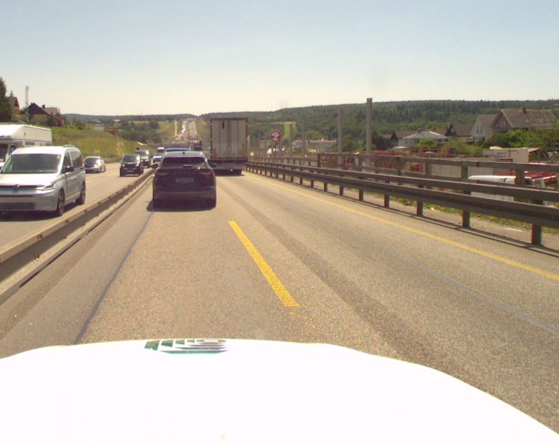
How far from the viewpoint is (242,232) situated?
971 cm

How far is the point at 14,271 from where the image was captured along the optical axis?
17.8ft

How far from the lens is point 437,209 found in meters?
14.1

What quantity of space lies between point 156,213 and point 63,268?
249 inches

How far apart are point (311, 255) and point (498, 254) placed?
269 cm

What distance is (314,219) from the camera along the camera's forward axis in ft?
38.5

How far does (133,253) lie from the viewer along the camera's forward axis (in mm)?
7454

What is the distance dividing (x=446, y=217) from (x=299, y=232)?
4.37 m

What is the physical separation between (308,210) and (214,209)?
2468 mm

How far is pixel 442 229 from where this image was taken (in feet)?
34.8

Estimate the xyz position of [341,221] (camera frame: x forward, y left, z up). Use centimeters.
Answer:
(1151, -123, 3)

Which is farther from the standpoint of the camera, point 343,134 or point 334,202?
point 343,134

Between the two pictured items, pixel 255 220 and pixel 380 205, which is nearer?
pixel 255 220

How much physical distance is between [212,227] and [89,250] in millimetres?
3146

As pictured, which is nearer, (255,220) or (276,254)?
(276,254)

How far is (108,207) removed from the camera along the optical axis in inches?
478

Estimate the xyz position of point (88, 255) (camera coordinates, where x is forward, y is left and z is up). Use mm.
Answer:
(7144, 2845, -529)

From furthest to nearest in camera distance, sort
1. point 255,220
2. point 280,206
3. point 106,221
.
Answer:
point 280,206 → point 255,220 → point 106,221

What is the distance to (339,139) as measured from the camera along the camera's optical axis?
33.4 metres

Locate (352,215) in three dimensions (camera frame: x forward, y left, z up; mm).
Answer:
(12808, -1632, 197)

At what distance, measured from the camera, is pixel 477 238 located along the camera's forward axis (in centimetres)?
966

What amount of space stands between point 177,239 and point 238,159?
26.0 meters

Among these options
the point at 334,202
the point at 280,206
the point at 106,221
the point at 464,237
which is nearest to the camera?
the point at 464,237
